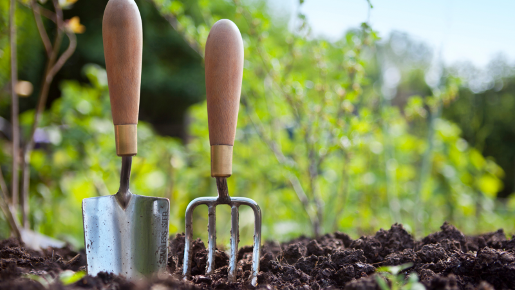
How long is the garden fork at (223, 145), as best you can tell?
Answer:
Maybe 26.3 cm.
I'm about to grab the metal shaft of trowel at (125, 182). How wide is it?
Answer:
It's about 1.0 cm across.
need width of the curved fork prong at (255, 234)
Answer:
Best guess: 0.7 cm.
